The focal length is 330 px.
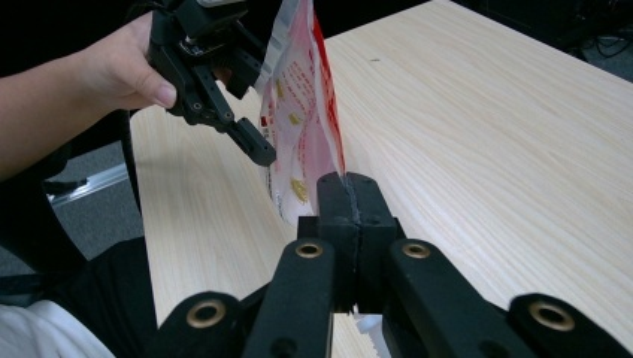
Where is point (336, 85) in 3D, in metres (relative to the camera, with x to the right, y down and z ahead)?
(0.030, -0.136, 0.475)

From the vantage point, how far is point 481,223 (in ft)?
1.006

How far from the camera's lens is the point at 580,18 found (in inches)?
50.90

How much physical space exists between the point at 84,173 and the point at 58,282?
3.694 feet

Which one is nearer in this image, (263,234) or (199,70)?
(199,70)

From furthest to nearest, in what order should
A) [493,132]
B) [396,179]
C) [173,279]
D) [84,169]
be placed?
1. [84,169]
2. [493,132]
3. [396,179]
4. [173,279]

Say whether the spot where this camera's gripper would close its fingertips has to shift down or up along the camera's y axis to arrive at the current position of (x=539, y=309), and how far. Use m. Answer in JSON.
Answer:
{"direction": "down", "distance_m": 0.017}

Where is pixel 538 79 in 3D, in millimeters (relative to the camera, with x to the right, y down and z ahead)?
(292, -130, 423)

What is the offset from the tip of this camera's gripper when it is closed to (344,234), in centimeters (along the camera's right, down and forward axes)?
(-0.2, 0.8, -3.0)

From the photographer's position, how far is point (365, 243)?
8.2 centimetres

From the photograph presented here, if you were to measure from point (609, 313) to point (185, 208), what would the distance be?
1.304 feet

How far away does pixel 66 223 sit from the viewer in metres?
1.180

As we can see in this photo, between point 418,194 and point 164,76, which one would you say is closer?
point 164,76

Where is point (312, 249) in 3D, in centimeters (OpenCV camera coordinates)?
(-0.1, 1.7, 7.6)

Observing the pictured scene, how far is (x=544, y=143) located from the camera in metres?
0.356

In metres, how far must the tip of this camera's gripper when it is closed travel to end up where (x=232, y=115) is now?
0.151

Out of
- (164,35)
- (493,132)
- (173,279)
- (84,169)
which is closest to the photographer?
(164,35)

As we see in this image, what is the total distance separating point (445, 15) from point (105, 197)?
1.281 metres

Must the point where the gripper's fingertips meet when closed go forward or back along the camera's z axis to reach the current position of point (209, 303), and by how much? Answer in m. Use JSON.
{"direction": "back", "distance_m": 0.051}

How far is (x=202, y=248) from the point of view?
0.332 metres

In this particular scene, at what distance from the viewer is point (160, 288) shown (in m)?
0.310

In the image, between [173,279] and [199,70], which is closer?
[199,70]

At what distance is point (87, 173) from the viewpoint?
1.319m

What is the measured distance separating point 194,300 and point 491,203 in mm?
323

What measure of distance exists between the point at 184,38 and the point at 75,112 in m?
0.155

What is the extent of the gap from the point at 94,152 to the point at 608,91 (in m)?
1.652

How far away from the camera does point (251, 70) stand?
0.876ft
